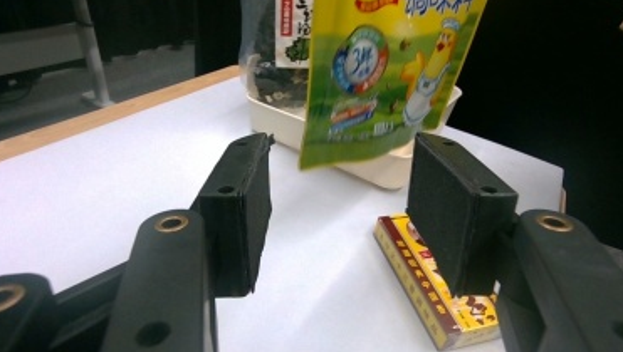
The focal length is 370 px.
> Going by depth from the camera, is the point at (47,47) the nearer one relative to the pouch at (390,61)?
No.
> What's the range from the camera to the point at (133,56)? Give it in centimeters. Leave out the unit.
236.3
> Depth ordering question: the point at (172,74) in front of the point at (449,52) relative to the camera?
No.
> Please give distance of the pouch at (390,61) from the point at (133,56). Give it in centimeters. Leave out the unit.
252.6
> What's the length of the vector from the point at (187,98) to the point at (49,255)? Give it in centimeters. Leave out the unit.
31.0
